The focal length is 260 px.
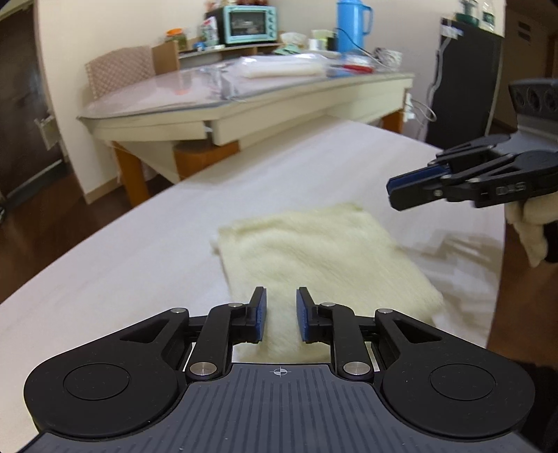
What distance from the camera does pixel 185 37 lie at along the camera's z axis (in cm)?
126.2

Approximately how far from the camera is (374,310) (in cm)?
16.5

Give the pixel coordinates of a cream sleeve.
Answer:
(526, 223)

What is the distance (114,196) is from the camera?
1.52 metres

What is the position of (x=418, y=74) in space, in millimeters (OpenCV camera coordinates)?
(650, -730, 933)

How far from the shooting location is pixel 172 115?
0.32 meters

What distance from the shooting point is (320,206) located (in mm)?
282

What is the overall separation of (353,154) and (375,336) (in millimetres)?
339

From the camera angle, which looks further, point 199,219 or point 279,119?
point 279,119

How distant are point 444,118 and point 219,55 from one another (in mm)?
1522

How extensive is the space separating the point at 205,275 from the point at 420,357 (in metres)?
0.19

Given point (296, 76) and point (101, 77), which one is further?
point (101, 77)

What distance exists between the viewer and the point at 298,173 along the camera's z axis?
339 mm

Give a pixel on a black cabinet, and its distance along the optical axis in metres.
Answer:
(464, 87), 0.751 metres

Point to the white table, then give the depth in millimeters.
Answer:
[104, 278], 212 millimeters

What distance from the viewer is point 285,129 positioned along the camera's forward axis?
45.9cm

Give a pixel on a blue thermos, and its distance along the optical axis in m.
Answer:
(350, 24), 0.821 m

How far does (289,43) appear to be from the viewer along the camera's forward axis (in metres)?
1.01

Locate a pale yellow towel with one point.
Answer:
(314, 251)

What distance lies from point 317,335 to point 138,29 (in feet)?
6.18

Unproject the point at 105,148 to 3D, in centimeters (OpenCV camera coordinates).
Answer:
(-115.7, -54.5, 139.0)

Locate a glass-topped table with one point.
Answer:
(243,104)

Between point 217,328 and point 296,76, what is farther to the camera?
point 296,76
